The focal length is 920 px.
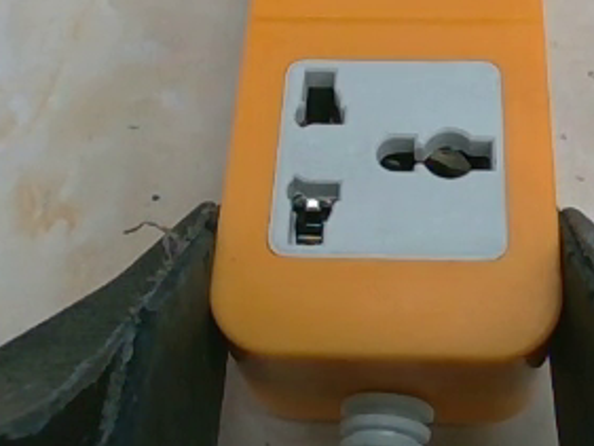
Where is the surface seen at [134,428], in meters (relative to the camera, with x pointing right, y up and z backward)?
(-0.015, -0.019, -0.093)

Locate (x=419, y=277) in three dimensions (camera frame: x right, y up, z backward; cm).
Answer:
(1.7, -0.7, -12.5)

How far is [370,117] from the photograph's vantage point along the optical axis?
0.450 ft

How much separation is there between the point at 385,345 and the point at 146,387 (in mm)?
36

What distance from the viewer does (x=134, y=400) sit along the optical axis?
93 millimetres

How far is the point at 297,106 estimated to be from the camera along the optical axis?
5.50 inches

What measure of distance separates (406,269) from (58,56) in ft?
0.343

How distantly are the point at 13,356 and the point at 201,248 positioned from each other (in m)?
0.040

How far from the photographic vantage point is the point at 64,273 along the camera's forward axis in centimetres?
17.7

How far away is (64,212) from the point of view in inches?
7.15

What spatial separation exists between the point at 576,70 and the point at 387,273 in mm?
77

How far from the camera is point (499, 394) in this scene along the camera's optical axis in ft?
0.426

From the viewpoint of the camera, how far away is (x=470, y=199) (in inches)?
5.09

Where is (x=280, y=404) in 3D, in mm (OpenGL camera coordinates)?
(-2, -27, -141)

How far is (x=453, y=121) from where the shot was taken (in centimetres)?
13.5

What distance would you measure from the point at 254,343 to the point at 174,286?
0.66 inches

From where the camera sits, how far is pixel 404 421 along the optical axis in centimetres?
13.1
